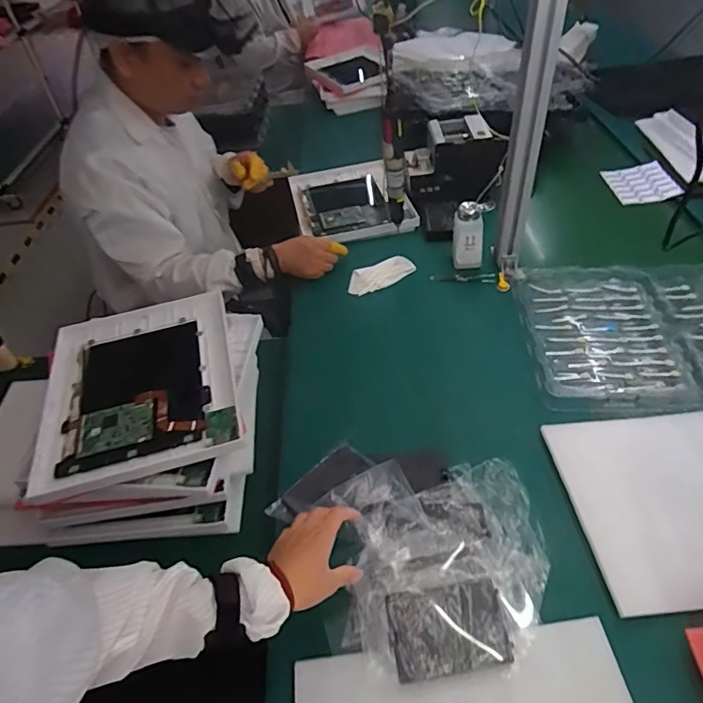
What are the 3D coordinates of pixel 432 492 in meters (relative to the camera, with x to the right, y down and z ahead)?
(0.102, 0.176, 0.639)

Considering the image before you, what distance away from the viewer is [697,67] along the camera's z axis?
1.388 metres

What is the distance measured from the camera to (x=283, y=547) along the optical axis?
0.516m

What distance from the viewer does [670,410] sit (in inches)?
28.21

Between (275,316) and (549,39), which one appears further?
(275,316)

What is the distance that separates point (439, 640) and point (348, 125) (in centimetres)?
150.5

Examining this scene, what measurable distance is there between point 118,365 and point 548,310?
0.713 m

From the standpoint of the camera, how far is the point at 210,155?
123.0cm

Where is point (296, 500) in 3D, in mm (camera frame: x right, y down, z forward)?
(-73, 197, 676)

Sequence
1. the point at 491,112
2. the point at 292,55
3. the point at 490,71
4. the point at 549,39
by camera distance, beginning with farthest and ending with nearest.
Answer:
the point at 292,55, the point at 490,71, the point at 491,112, the point at 549,39

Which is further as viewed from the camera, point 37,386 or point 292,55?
point 292,55

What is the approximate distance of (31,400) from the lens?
0.840 m

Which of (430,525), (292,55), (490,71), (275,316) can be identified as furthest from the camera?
(292,55)

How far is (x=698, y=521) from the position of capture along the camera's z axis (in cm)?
60.4

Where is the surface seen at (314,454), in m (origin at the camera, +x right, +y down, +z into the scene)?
(-0.057, 0.157, 0.783)

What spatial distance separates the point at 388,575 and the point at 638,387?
1.514 ft

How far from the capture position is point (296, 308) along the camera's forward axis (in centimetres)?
98.4

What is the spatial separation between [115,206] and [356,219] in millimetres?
478

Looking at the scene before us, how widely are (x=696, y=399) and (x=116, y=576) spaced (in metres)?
0.744

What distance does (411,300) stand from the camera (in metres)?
0.937

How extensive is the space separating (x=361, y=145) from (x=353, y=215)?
0.656 meters

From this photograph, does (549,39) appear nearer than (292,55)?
Yes

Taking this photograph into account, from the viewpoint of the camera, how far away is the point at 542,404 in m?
0.736
